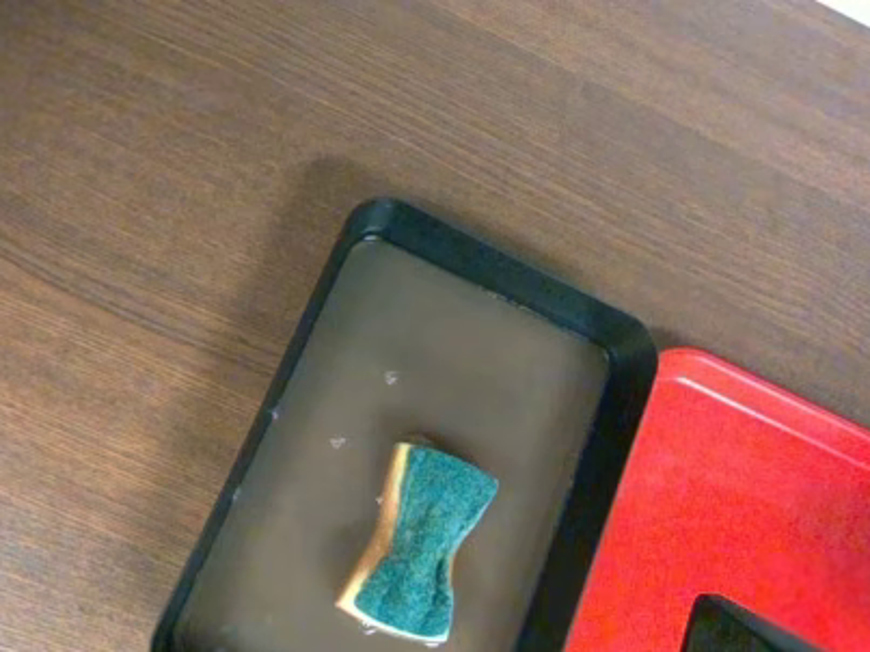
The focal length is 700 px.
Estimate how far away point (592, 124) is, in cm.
45.3
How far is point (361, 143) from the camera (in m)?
0.42
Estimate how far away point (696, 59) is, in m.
0.48
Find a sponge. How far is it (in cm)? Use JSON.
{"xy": [439, 489], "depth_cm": 36.5}
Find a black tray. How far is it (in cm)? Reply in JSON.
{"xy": [387, 219], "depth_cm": 39.2}
